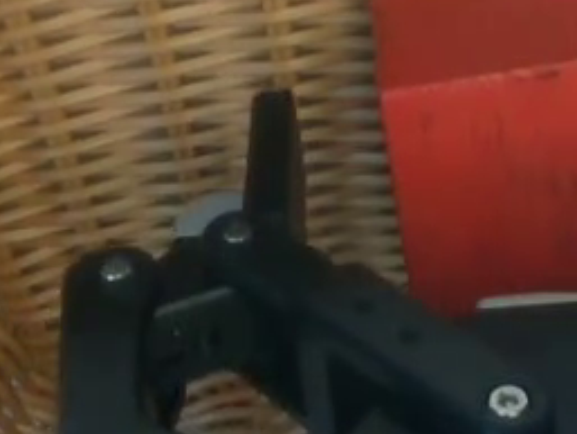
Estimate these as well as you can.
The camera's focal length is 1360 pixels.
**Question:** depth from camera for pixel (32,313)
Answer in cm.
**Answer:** 32.0 cm

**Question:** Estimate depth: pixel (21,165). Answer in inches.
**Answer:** 11.9 in

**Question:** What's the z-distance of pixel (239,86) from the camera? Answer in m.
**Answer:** 0.292 m

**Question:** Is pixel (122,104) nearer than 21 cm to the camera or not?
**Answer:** no

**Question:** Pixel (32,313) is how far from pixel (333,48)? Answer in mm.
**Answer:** 95 mm

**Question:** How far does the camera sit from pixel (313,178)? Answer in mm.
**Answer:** 301 mm

